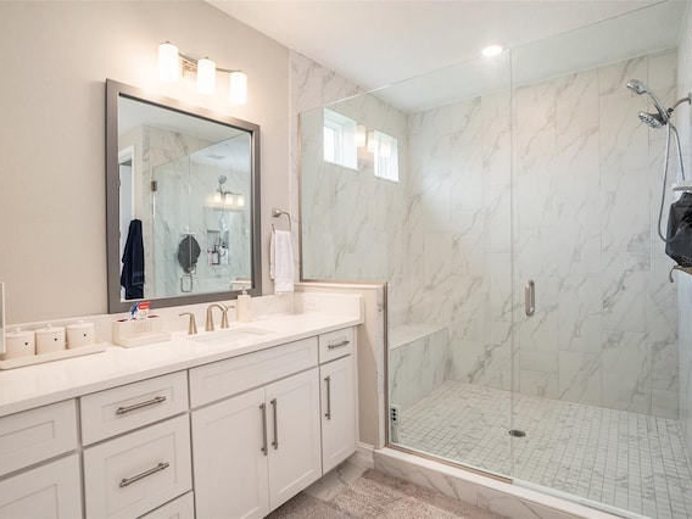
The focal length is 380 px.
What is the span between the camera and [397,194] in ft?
9.68

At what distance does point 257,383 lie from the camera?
65.2 inches

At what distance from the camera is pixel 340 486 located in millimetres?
2066

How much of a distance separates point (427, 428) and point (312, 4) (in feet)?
8.69

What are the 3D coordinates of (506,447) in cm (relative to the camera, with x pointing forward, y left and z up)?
(225, -92, -109)

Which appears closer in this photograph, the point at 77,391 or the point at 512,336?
the point at 77,391

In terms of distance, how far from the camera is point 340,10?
2.23 metres

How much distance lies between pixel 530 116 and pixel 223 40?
6.55 ft

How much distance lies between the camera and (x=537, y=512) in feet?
5.78

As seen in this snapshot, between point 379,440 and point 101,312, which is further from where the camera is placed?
point 379,440

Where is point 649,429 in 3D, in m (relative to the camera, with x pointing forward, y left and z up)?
(2.28, -1.75, -0.98)

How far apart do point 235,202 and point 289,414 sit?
1247 millimetres

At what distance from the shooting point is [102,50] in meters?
1.69

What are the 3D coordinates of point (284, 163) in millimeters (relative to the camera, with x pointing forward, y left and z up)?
(2608, 422, 651)

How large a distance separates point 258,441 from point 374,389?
839mm

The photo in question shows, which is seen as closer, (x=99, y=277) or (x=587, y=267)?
(x=99, y=277)

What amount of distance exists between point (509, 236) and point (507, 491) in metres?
1.46

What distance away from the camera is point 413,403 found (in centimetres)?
260

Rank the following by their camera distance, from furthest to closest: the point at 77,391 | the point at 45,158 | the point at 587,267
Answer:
the point at 587,267 → the point at 45,158 → the point at 77,391

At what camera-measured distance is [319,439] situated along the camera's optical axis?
199 centimetres

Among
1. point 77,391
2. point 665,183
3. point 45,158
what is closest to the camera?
point 77,391

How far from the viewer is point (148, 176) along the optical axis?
1.86 m

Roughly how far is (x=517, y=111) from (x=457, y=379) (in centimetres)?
185
